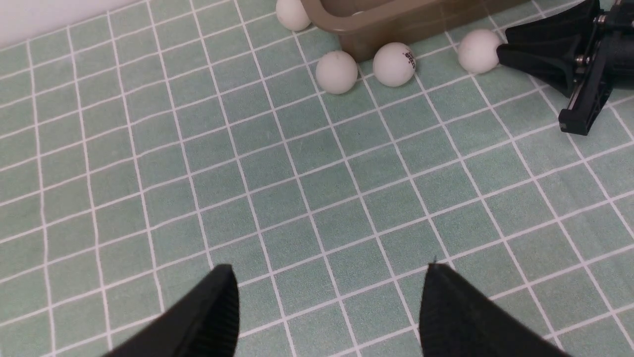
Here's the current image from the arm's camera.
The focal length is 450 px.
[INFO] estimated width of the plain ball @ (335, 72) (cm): 3.9
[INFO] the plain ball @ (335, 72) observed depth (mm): 407
